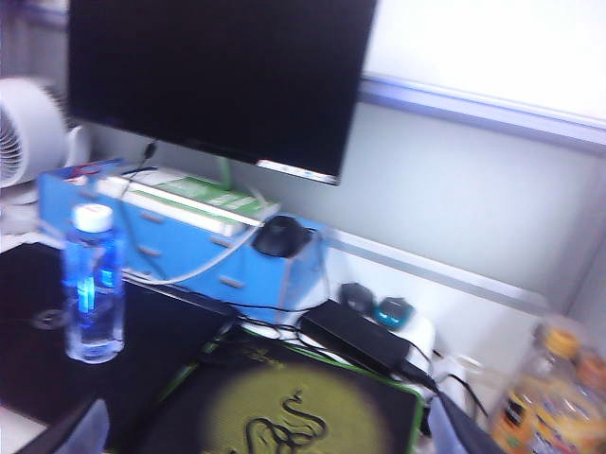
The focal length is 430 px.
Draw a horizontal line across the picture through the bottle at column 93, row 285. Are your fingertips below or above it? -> Below.
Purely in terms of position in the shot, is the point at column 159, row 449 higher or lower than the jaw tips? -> Lower.
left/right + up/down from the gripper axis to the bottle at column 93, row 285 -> 22.5 centimeters left and 21.2 centimeters down.
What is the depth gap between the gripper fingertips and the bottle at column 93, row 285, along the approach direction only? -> 29.2 centimeters.
